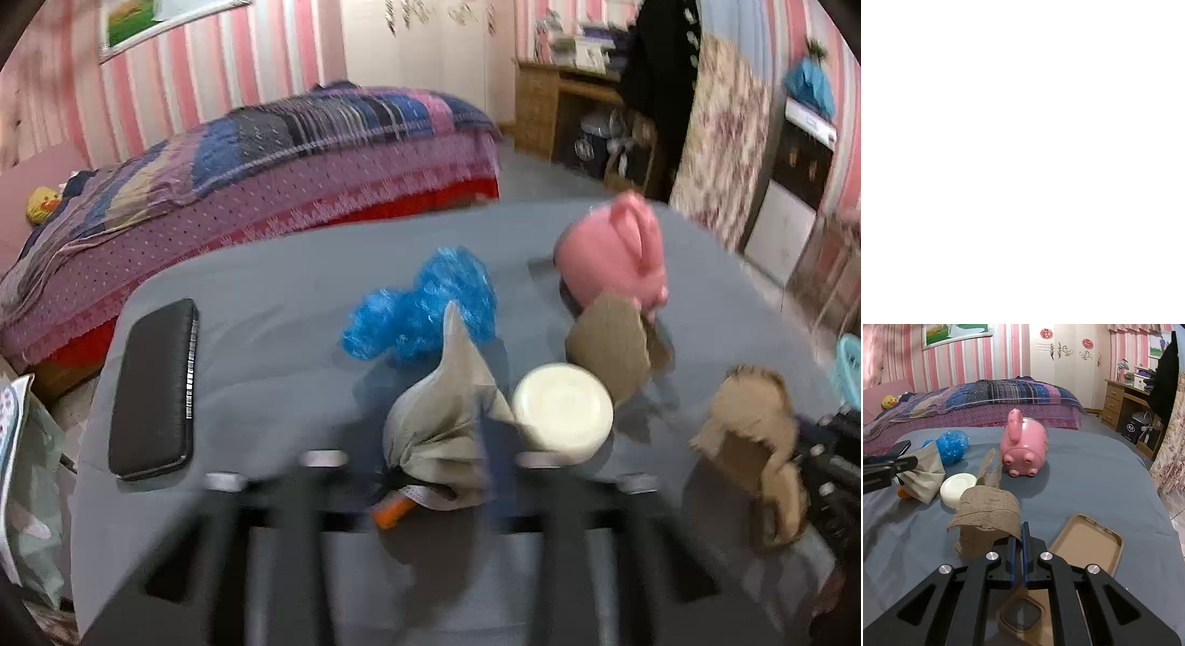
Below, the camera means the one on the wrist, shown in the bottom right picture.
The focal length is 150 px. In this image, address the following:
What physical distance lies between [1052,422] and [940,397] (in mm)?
979

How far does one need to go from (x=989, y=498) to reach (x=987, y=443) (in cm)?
22.5

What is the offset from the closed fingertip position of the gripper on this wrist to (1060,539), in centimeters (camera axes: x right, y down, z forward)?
(4.3, 1.9, 2.2)

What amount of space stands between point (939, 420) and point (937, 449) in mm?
925

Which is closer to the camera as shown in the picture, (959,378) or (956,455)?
(956,455)

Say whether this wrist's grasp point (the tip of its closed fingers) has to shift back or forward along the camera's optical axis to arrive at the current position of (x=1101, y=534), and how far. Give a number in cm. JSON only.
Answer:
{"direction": "forward", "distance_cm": 2.7}

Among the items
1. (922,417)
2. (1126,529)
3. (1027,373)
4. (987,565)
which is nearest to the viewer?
(987,565)

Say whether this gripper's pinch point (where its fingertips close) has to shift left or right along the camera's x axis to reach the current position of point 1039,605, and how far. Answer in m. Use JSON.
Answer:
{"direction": "right", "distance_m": 0.019}

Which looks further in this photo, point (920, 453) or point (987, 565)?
point (920, 453)

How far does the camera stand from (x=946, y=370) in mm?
1968

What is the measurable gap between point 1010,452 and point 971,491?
0.102m

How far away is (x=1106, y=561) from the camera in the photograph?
0.432 feet

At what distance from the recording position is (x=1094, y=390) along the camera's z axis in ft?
7.216

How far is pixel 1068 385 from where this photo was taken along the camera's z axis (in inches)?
83.14

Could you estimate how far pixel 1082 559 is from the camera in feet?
0.449

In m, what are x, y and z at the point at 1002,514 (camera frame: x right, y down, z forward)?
(-0.015, 0.021, 0.107)

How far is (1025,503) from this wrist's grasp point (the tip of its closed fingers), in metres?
0.071

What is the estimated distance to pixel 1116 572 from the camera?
0.123 m

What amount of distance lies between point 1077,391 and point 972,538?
2.862 metres

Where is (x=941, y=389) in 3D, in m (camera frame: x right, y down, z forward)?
(-1.473, -1.736, 2.046)

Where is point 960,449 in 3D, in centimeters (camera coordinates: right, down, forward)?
(-10.8, -6.1, 24.1)

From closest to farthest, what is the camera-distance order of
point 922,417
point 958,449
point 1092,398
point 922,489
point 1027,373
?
1. point 922,489
2. point 958,449
3. point 922,417
4. point 1027,373
5. point 1092,398

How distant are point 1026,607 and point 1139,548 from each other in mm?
152

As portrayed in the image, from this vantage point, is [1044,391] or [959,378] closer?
[1044,391]

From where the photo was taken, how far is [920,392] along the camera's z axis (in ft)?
6.791

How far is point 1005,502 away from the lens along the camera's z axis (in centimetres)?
11.7

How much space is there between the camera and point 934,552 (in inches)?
5.54
